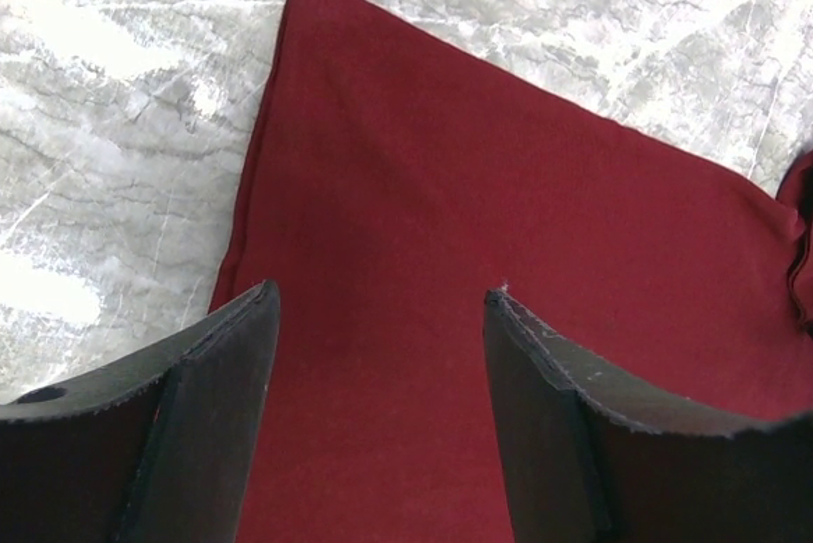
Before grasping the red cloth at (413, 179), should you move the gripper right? Yes.
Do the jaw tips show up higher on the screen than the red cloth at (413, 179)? No.
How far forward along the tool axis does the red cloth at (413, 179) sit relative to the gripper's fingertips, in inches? Looks like 4.1in.
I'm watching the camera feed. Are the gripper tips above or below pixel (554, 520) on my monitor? In the photo, the gripper tips are above pixel (554, 520).
